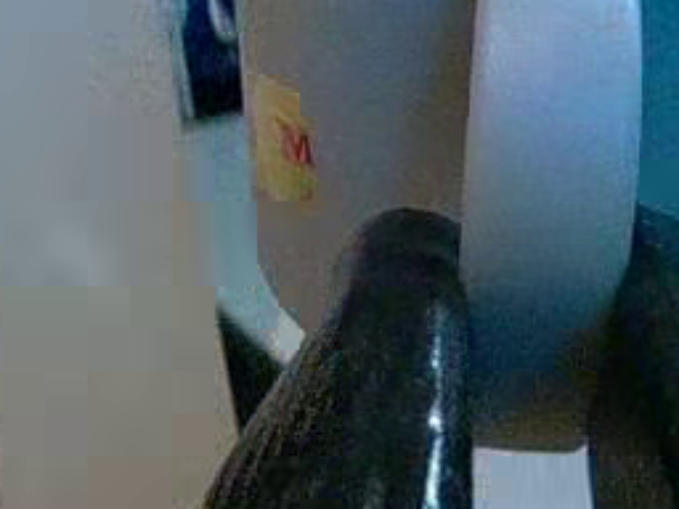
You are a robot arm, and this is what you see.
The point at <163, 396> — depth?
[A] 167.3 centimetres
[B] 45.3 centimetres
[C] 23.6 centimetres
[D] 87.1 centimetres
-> B
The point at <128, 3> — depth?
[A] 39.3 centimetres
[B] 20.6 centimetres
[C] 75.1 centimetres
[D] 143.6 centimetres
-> A
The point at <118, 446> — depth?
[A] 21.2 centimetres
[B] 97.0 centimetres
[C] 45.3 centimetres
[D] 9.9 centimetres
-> C
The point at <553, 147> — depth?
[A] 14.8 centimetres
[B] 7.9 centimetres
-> B
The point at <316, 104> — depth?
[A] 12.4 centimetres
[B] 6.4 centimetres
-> A
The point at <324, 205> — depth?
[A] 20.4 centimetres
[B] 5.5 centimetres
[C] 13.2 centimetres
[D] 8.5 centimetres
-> C
